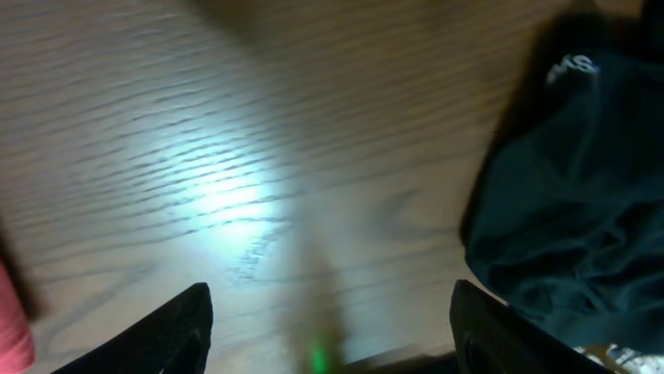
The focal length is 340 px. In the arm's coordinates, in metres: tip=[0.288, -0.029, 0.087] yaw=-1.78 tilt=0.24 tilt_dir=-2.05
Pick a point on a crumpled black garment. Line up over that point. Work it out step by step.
Crumpled black garment: at (571, 208)
Going straight down, the gripper lands at: (286, 164)
Offset right in the image: about 0.185 m
Offset up in the image: about -0.044 m
Image right, in the arm's axes = (cos(yaw), sin(yaw)) = (cos(-1.78), sin(-1.78)) = (-0.208, -0.978)
Image up, in the arm's axes = (-sin(yaw), cos(yaw)) = (0.978, -0.208)
Move = offset right * image right + offset up * image up = 0.185 * (-0.208, -0.978) + (-0.044) * (0.978, -0.208) = (-0.082, -0.172) m
New position = tip + move = (0.288, -0.029) + (-0.082, -0.172) = (0.206, -0.201) m
Distance to move = sqrt((-0.082)^2 + (-0.172)^2) = 0.191 m
Already lined up (within 0.02 m)? 0.191 >= 0.02, so no
